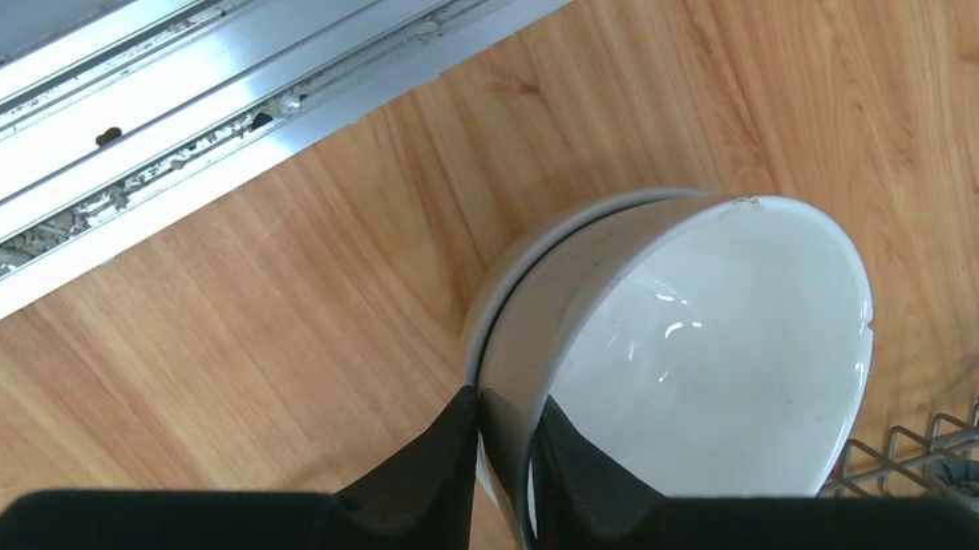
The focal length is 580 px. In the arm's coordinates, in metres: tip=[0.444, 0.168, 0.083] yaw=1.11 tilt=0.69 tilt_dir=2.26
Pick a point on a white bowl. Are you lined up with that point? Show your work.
White bowl: at (680, 318)
Where the gripper would land if lowered straight down: (447, 330)
Offset right in the picture ~ 0.063 m
Offset up in the picture ~ 0.013 m
Picture right, in the arm's axes = (cos(yaw), sin(yaw)) = (cos(1.11), sin(1.11)) = (0.445, 0.896)
Picture up, in the arm's axes = (-sin(yaw), cos(yaw)) = (-0.896, 0.445)
Move = offset right * picture right + offset up * picture up = 0.063 * (0.445, 0.896) + 0.013 * (-0.896, 0.445) = (0.016, 0.062) m
Target = tip + move = (0.444, 0.168) + (0.016, 0.062) = (0.460, 0.230) m
Distance to move = sqrt(0.016**2 + 0.062**2) = 0.064 m
Lined up (within 0.02 m)? 0.064 >= 0.02, so no
